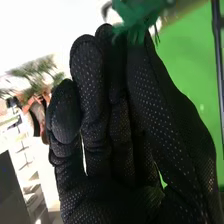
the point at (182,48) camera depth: 112.0 centimeters
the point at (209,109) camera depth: 112.6 centimeters
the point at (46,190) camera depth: 336.8 centimeters
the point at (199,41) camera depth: 107.4 centimeters
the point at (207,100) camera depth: 112.1 centimeters
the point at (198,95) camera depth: 113.5 centimeters
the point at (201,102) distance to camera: 113.6 centimeters
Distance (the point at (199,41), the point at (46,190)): 402.7 centimeters
